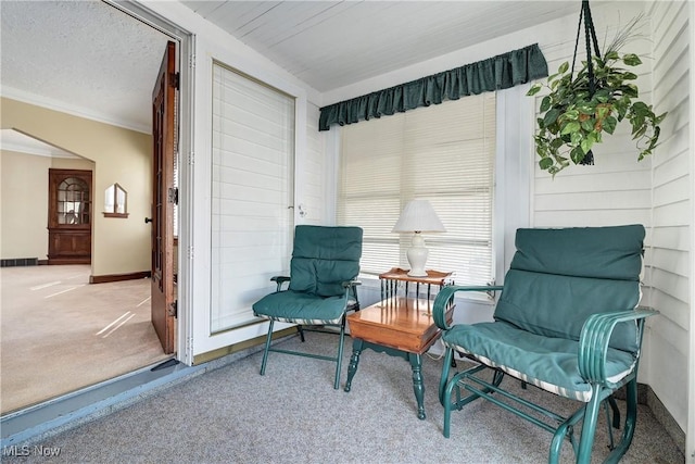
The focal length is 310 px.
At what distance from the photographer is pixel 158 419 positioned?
162 cm

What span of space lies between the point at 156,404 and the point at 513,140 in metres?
2.91

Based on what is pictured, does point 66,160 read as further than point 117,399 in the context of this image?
Yes

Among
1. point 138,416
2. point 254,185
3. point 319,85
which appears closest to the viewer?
point 138,416

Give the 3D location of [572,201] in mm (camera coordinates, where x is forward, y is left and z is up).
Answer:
(2047, -1512, 204)

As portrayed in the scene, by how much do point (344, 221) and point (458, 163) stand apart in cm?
125

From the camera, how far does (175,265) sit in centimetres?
257

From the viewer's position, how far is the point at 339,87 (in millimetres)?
3199

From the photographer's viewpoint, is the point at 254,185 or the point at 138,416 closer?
the point at 138,416

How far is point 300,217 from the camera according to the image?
2.98 metres

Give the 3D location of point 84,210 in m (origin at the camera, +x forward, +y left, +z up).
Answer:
(7.08, 6.11, 0.50)

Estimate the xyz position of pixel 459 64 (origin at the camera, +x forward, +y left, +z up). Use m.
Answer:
(2.50, -0.92, 1.37)

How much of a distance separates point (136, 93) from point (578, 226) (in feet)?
16.2

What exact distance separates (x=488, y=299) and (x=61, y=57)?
4.52m

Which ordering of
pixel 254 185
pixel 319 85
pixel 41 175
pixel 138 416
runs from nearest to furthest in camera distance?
pixel 138 416
pixel 254 185
pixel 319 85
pixel 41 175

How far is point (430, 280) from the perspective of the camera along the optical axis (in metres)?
2.15

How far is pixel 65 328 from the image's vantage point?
2.81 m

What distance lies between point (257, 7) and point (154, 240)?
208 cm

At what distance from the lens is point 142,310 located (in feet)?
11.4

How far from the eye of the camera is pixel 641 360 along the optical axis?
1.86 m

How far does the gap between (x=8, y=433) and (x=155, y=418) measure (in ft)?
1.88

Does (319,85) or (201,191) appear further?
(319,85)

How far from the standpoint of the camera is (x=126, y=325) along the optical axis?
2.93 meters
